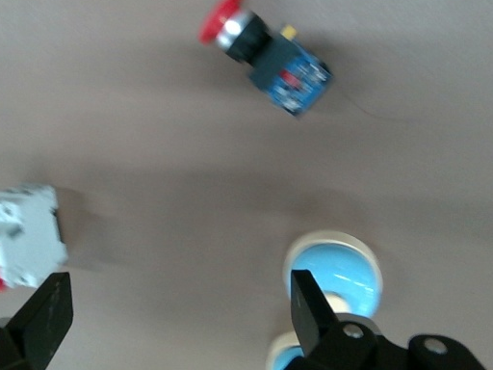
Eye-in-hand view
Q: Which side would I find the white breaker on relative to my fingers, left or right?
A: For the white breaker, it's left.
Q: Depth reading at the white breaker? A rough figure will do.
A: It's roughly 29 cm from the lens.
